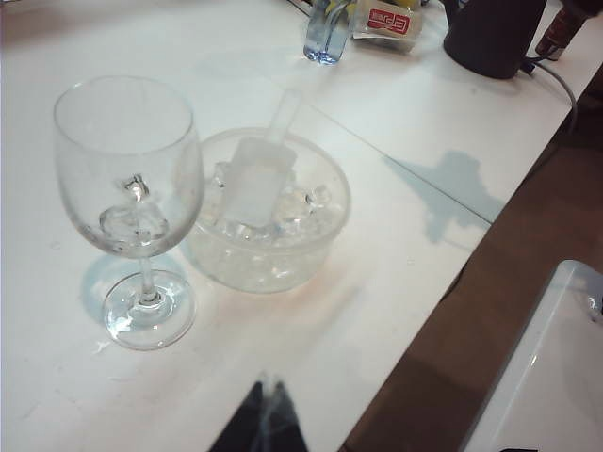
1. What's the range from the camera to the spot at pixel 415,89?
69.3 cm
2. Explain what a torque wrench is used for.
A torque wrench is used to tighten bolts or nuts to a specific torque.
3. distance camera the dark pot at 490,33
73.4 cm
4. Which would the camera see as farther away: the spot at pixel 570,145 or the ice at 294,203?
the spot at pixel 570,145
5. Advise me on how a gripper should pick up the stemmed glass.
Grip it gently by the stem and keep it upright, since it looks fragile and has something inside.
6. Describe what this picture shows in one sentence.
A stemmed glass and a clear plastic container of ice with a translucent scoop stand on a white table, with a few other items near the far edge.
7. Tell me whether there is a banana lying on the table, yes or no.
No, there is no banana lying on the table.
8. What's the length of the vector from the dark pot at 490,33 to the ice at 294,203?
54.5 cm
